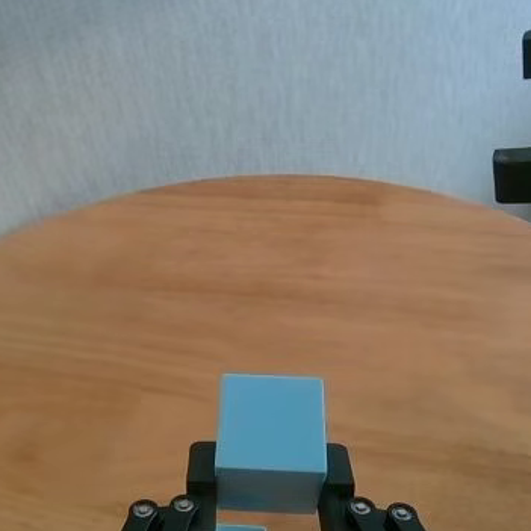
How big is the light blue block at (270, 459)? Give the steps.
Physical size ≈ 3.8 cm
Edge pixels: (268, 510), (274, 377)
Size in pixels = √((274 − 268)² + (510 − 377)²) = 133 px
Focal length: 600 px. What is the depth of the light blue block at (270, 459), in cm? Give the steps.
Distance = focal length × physical size ÷ size in pixels = 600 × 3.8 ÷ 133 = 17.1 cm
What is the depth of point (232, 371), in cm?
34.5
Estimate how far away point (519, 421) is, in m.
0.294
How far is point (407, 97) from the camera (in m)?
0.821
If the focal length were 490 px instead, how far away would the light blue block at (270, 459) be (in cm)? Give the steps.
Distance = focal length × physical size ÷ size in pixels = 490 × 3.8 ÷ 133 = 14.0 cm
